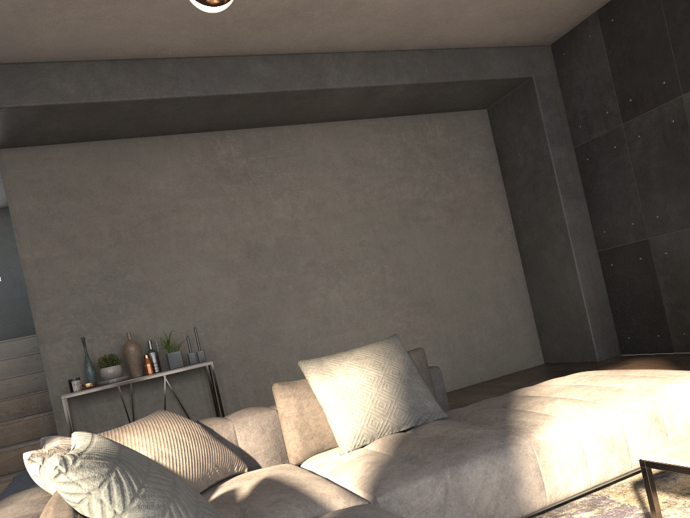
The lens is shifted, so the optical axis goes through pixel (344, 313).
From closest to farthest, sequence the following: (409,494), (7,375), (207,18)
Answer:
1. (409,494)
2. (207,18)
3. (7,375)

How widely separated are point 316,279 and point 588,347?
2.66 meters

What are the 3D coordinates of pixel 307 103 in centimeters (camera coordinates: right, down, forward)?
(-32, -177, 502)

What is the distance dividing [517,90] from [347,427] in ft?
15.1

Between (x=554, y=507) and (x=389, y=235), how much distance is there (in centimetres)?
376

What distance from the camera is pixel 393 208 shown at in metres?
5.77

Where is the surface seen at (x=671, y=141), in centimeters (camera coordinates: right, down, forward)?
(263, -138, 479)

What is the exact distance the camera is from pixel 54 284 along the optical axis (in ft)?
15.1

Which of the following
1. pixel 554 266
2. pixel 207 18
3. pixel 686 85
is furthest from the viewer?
pixel 554 266

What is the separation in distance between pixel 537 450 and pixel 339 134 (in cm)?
418

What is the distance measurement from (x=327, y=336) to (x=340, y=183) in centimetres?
145

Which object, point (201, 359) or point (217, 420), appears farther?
point (201, 359)

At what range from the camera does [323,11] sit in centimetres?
419

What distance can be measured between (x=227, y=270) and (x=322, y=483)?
3302 mm

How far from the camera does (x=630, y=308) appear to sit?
549 cm

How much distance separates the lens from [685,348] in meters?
5.05

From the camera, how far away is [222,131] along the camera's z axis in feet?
17.1

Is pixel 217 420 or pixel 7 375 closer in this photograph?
pixel 217 420

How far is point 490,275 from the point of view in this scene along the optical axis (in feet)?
20.1

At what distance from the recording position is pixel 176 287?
195 inches

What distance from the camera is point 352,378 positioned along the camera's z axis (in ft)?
8.57

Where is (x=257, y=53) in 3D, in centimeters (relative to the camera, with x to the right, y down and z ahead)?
(-68, -200, 459)

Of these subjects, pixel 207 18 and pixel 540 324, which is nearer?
pixel 207 18
